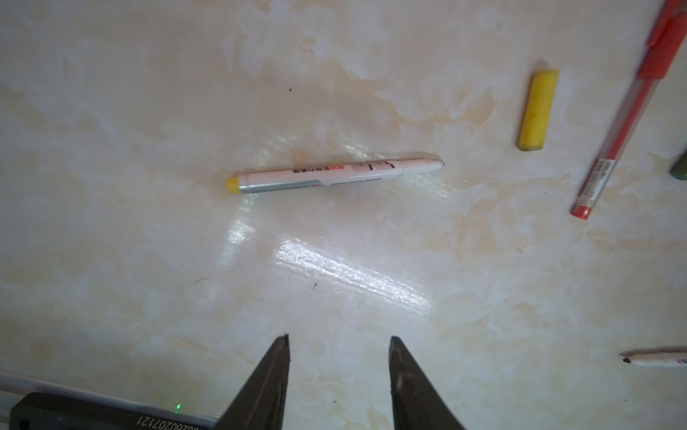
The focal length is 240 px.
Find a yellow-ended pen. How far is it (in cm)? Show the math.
Pixel: (334, 175)
Edge pixels: (226, 185), (443, 163)
Apparent span = √((443 − 226)² + (185 − 163)²) = 218 px
Physical span ≈ 13.3 cm
Distance from the camera = focal length × physical span / apparent span = 240 × 13.3 / 218 = 14.6 cm
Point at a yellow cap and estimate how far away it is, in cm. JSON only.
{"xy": [539, 109], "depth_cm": 14.0}
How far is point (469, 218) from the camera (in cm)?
16.4
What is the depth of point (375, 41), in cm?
13.3
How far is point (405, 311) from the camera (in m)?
0.179
